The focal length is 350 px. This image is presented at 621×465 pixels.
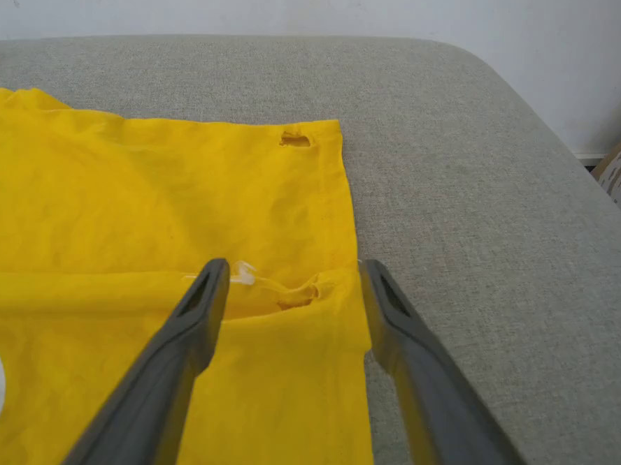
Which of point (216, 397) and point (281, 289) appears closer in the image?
point (216, 397)

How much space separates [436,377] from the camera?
0.227ft

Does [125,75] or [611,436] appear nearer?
[611,436]

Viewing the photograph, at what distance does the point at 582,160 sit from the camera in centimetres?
74.5

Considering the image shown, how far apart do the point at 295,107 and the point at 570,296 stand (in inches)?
8.51

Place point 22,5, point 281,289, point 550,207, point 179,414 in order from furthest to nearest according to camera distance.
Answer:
point 22,5
point 550,207
point 281,289
point 179,414

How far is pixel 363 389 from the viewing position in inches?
5.89

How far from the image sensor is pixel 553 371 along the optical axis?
0.171 metres

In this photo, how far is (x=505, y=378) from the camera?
0.544ft

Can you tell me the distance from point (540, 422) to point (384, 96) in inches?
9.66

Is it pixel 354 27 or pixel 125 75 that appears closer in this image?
pixel 125 75

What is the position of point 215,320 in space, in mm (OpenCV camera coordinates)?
(-25, 23, 89)

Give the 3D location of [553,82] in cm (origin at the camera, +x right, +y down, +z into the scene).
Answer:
(41.7, -25.8, 59.0)

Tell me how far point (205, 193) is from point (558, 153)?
286 millimetres

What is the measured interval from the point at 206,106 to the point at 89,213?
118 millimetres

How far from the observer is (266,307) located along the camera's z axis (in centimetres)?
15.3

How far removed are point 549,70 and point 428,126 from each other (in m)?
0.465

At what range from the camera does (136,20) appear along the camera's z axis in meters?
0.437

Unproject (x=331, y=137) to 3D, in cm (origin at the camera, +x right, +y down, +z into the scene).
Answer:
(1.4, -6.3, 22.8)

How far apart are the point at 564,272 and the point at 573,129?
643mm

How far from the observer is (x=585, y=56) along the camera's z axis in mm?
554

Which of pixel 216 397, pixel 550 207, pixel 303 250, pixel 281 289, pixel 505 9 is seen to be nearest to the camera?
pixel 216 397

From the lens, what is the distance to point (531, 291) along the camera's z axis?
0.194 meters
